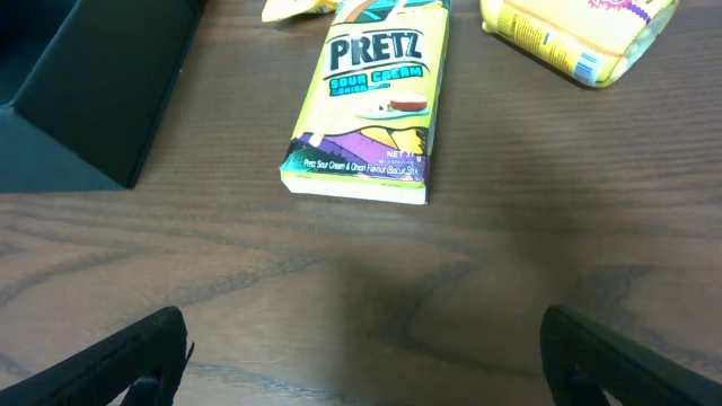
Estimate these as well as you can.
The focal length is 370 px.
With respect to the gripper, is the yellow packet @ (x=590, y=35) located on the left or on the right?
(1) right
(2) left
1

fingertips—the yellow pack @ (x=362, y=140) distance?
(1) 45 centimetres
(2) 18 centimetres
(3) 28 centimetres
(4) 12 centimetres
4

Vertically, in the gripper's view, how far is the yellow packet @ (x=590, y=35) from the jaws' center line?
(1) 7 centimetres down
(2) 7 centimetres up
2

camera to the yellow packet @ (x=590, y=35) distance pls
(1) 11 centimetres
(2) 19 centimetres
2

